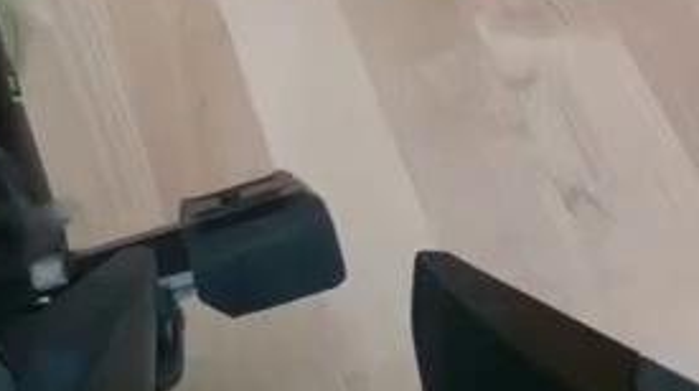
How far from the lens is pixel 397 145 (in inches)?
12.64

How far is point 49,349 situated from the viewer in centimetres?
7.2

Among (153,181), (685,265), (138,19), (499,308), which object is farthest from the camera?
(138,19)

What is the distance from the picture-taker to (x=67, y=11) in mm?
350

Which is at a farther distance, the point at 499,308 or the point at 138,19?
the point at 138,19

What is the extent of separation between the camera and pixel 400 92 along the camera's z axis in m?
0.33

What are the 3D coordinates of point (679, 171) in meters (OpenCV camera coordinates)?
(0.114, -0.009, 0.312)

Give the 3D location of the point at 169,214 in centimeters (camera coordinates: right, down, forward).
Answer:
(-7.1, 0.7, 31.7)

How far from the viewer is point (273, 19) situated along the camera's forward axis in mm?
342

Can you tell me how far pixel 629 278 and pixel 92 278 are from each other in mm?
244

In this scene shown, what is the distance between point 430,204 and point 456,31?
7.3cm

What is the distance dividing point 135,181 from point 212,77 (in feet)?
0.17

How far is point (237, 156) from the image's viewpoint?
12.75 inches

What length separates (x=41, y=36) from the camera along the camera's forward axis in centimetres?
34.6

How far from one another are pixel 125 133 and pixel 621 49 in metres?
0.20

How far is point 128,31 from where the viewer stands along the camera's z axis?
1.131 feet

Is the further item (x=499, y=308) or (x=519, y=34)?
(x=519, y=34)

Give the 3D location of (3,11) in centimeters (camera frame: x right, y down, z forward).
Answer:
(-15.7, -8.4, 35.2)

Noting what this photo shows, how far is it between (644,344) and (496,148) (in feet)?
0.27

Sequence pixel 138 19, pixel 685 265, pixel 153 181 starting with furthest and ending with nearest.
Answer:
1. pixel 138 19
2. pixel 153 181
3. pixel 685 265

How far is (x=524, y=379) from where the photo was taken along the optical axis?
0.266 feet

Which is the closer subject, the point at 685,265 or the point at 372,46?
the point at 685,265

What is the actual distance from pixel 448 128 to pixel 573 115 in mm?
45
